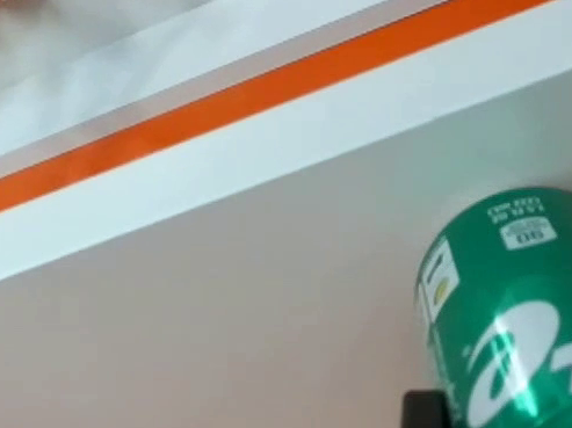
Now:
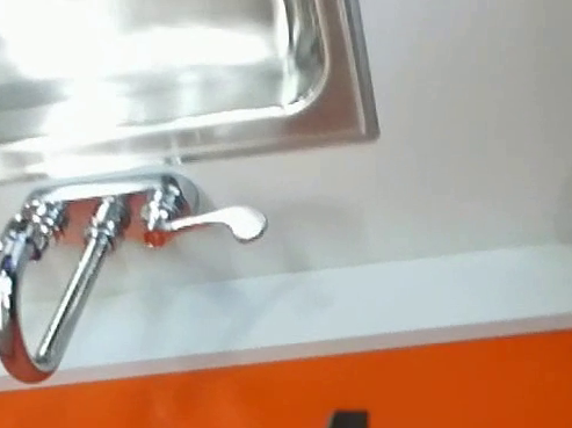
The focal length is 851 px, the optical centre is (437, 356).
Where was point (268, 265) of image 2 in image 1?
[163, 8]
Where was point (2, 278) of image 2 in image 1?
out of view
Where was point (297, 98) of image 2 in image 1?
out of view
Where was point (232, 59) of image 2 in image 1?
out of view
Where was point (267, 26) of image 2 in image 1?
out of view
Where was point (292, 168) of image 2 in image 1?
out of view
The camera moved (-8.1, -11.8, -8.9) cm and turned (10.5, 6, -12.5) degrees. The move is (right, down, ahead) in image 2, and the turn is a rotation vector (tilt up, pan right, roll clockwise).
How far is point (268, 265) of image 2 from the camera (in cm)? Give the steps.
Match in image 1: (163, 8)
Lens distortion: small
Without the rotation = (163, 8) rotated by (-10.5, -6, 12.5) degrees = (146, 112)
Parallax in y = 112 - 265 = -153 px
Pixels from centre = 112 - 356 = -244 px
Depth = (focal length * move down - pixels from centre * move ahead) / parallax = (851 * (-11.8) - (-244) * (-8.9)) / (-153) = (-10041.8 - 2171.6) / (-153) = -12213.4 / (-153) = 79.8 cm
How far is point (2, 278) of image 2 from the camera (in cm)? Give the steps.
Match in image 1: out of view, so can't triangulate
Depth by eye ~ 52.5 cm
